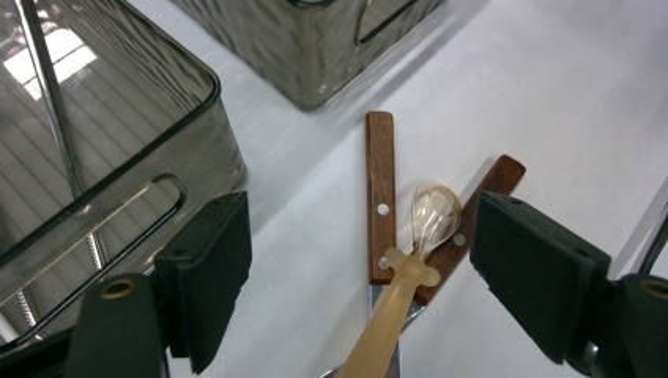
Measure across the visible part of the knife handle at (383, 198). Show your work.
Actual span ≈ 1.4 cm
Endpoints: (368, 198), (395, 198)
Span in pixels = 395 - 368 = 27 px
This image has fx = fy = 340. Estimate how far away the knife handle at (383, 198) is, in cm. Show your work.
Distance = focal length · actual span / span in pixels = 340 · 1.4 / 27 = 17.6 cm
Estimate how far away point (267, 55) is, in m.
0.187
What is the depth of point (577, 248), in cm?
6.8
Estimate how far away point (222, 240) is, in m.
0.078
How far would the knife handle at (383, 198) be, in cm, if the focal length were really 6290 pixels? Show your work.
Distance = focal length · actual span / span in pixels = 6290 · 1.4 / 27 = 326.1 cm
